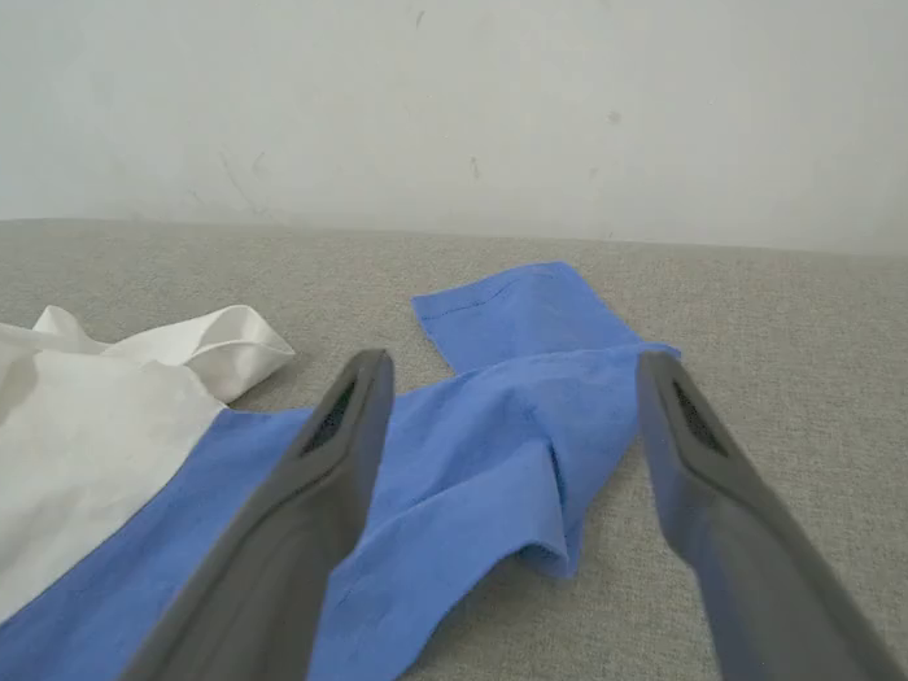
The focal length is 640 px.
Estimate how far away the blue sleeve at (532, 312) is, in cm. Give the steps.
Actual size ~ 10.1 cm
Endpoints: (425, 331), (602, 300)
Apparent size = sqrt((602 - 425)**2 + (331 - 300)**2) = 180 px
Distance from the camera = focal length * actual size / apparent size = 640 * 10.1 / 180 = 35.9 cm
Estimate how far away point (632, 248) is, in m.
0.440
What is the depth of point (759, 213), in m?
0.541
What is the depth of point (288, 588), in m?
0.069
